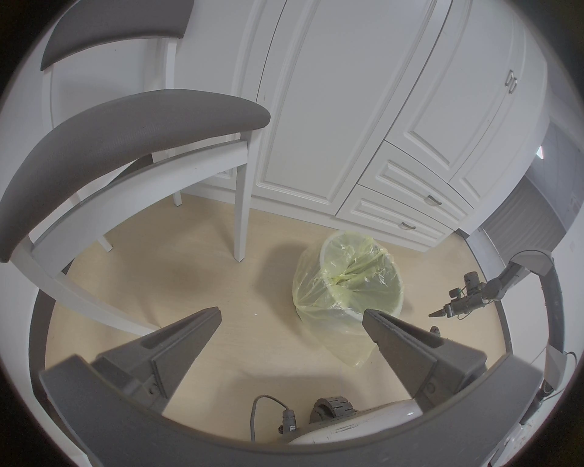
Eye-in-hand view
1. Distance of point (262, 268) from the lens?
~0.515 m
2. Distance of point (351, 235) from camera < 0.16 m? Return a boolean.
false
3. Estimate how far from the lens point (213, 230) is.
~0.545 m
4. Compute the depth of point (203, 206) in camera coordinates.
~0.601 m
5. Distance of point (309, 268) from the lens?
~0.304 m
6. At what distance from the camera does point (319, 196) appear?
~0.609 m
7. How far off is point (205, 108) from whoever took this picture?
~0.133 m
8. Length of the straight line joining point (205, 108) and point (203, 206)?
~0.541 m
